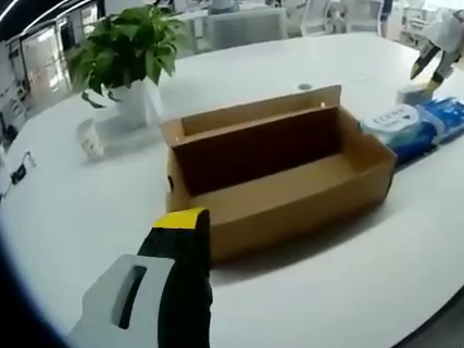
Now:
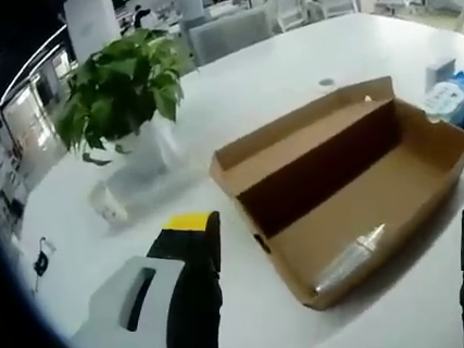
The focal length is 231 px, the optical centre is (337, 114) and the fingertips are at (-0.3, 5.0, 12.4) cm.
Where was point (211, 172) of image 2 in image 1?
[162, 126]
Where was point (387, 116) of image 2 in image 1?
[328, 122]
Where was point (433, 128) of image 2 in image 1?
[363, 141]
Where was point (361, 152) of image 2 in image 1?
[294, 147]
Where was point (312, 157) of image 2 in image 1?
[245, 136]
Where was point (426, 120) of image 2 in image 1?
[360, 131]
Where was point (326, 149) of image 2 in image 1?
[259, 133]
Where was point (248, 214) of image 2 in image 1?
[175, 163]
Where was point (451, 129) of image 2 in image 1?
[377, 144]
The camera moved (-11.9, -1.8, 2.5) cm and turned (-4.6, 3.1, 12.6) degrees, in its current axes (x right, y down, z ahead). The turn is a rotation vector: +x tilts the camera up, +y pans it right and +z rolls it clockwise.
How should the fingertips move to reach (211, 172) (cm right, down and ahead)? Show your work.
In image 1: (162, 126)
Lens distortion: too large to triangulate
Depth by eye ~ 24.6 cm
Right of the camera ~ -15.4 cm
Down from the camera ~ 7.1 cm
Offset = (right, down, depth) - fingertips = (-15.4, 7.1, 24.6) - (-0.3, 5.0, 12.4) = (-15.1, 2.1, 12.2) cm
Between the fingers? no
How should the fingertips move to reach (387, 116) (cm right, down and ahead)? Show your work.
In image 1: (328, 122)
Lens distortion: small
Corrected for the turn = (328, 122) rotated by (4.6, -3.1, -12.6) degrees = (315, 107)
Parallax in x = 315 - 387 = -72 px
Pixels from centre = 315 - 337 = -22 px
Depth = (focal length * move right - pixels from centre * move ahead) / parallax = (231 * (-11.9) - (-22) * 2.5) / (-72) = (-2748.9 - (-55)) / (-72) = -2693.9 / (-72) = 37.4 cm
Right of the camera ~ 8.3 cm
Down from the camera ~ 0.4 cm
Offset = (right, down, depth) - fingertips = (8.3, 0.4, 37.4) - (-0.3, 5.0, 12.4) = (8.6, -4.6, 25.0) cm
Between the fingers? no
